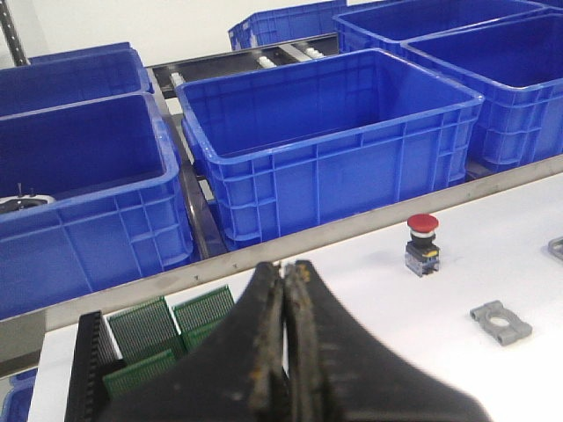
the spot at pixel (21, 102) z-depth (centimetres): 99.6
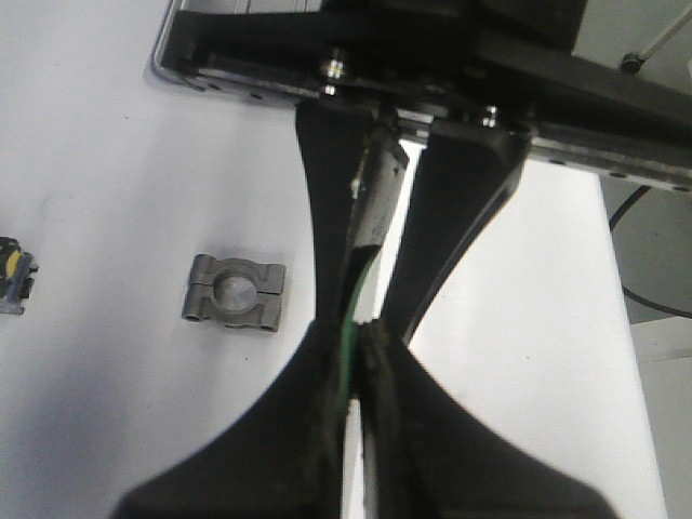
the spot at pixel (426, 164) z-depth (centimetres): 13.1
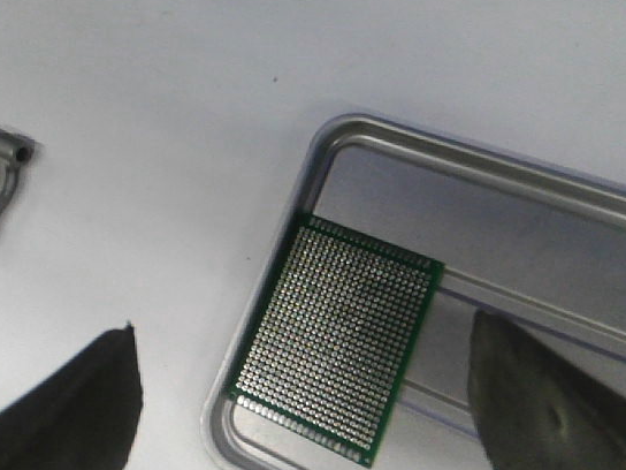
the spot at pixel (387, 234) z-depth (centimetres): 22.9
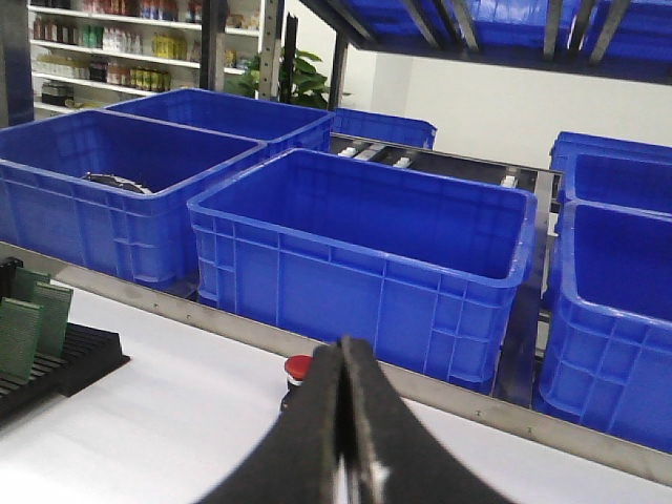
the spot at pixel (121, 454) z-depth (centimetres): 49.5
